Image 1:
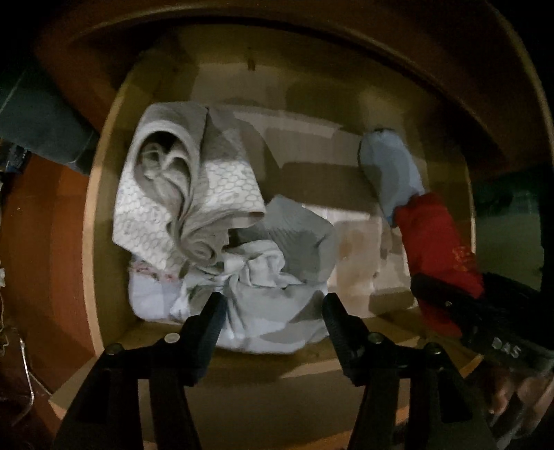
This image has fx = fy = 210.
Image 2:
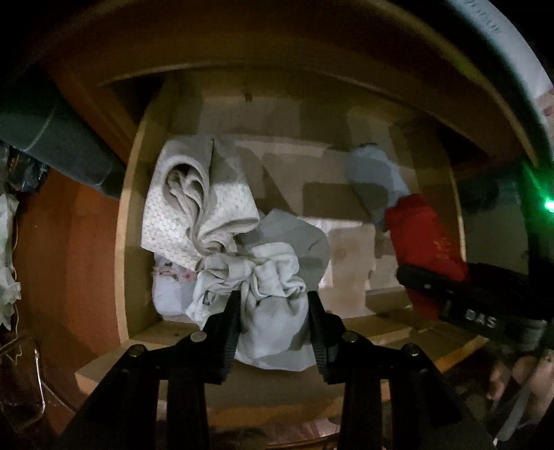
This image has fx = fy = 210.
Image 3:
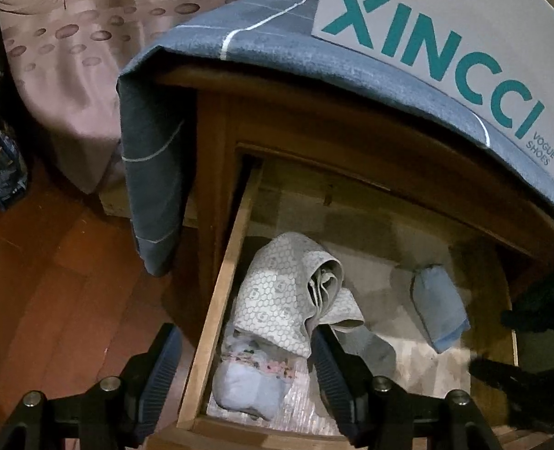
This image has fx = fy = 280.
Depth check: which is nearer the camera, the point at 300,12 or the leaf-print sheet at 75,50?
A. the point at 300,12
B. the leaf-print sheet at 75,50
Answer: A
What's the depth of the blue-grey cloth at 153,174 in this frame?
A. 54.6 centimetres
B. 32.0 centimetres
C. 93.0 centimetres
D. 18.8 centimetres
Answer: D
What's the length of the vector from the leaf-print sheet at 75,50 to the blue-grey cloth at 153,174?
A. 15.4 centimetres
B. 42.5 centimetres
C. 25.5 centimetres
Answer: B
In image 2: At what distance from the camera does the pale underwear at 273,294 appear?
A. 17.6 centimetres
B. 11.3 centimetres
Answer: B
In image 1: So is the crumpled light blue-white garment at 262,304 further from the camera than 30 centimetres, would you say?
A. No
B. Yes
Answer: A
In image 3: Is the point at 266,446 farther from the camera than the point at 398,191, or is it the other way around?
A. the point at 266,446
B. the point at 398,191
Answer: B
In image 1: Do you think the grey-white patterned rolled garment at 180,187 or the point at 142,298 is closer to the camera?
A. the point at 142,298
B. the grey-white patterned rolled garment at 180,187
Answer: B
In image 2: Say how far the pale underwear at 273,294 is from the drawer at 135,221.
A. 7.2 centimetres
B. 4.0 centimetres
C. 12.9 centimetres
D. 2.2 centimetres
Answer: C
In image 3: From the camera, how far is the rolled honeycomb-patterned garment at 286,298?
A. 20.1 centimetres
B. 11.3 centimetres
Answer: A
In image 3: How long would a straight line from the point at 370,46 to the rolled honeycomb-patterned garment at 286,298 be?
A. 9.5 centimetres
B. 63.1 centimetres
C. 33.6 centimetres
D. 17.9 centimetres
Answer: D
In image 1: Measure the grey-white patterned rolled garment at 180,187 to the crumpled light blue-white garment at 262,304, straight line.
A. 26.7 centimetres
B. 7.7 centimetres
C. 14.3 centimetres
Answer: B
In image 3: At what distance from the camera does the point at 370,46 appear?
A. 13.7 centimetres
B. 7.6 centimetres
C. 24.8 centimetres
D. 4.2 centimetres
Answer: A
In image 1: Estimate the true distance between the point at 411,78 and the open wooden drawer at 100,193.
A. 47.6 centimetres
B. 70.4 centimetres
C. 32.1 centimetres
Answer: C
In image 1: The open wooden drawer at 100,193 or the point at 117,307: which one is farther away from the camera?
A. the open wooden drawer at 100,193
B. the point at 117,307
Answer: B
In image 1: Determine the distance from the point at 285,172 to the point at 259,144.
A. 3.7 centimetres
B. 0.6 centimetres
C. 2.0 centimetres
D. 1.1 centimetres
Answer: A
